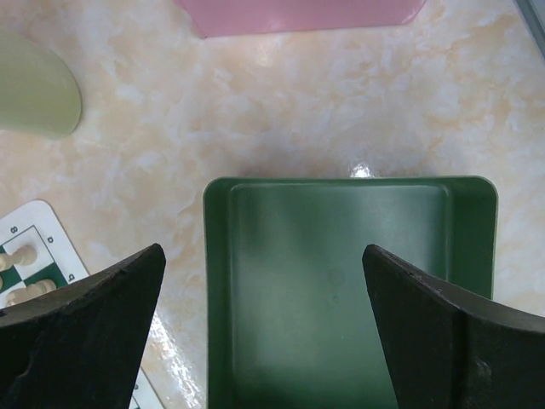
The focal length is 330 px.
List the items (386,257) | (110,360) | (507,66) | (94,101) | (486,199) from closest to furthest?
(110,360) < (386,257) < (486,199) < (507,66) < (94,101)

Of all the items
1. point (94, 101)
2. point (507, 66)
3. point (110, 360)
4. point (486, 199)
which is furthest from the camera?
point (94, 101)

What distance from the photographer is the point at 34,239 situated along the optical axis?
0.29 meters

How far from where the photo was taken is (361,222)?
26.7 centimetres

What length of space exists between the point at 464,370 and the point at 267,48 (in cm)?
25.8

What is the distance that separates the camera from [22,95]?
0.716 ft

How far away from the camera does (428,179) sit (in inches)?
8.77

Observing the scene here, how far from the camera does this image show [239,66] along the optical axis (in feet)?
0.89

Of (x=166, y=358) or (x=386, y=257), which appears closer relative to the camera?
(x=386, y=257)

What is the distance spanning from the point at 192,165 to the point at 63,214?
0.408ft

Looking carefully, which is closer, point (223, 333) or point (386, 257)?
point (386, 257)

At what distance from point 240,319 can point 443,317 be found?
0.22m

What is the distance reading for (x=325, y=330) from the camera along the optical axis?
0.900 ft

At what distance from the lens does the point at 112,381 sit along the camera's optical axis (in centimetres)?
9.9

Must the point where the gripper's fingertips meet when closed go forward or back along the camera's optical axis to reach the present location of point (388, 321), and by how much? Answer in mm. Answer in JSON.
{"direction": "back", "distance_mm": 30}

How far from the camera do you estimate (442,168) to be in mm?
262

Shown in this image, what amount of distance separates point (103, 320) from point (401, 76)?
262 mm

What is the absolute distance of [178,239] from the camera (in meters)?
0.28

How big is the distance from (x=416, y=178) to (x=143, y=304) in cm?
18.7

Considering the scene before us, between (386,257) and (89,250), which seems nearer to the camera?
(386,257)

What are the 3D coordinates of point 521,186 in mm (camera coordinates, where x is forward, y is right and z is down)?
(258, 195, -16)

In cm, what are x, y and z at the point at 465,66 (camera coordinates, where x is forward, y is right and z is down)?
(25.7, 15.0, -11.0)

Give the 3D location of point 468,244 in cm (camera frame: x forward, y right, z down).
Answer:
(23.8, 14.1, 2.7)

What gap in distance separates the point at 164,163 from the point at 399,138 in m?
0.19

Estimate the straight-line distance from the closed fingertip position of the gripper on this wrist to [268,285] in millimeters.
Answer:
135

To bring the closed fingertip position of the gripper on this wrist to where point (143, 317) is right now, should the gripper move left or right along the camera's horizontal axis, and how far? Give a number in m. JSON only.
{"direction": "left", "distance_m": 0.044}

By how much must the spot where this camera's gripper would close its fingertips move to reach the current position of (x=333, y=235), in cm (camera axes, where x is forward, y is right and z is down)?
(12.1, 5.3, 0.3)
